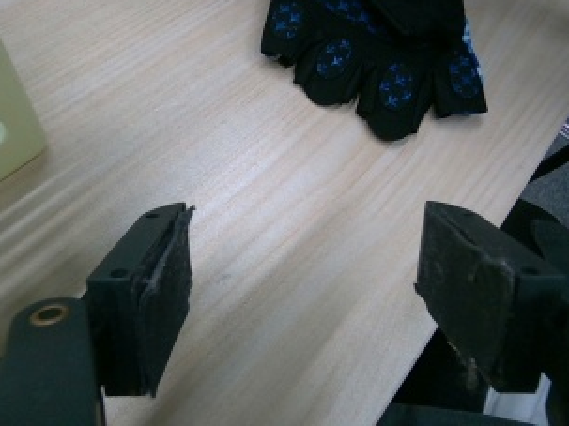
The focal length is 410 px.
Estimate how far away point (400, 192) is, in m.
0.146
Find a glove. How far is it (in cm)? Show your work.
Pixel: (391, 57)
Edge pixels: (276, 58), (474, 58)
Size in the image = 474 − 276 = 198 px
Physical size ≈ 8.1 cm
Depth = focal length × physical size ÷ size in the image = 410 × 8.1 ÷ 198 = 16.8 cm
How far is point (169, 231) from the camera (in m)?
0.083
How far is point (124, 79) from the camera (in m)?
0.146
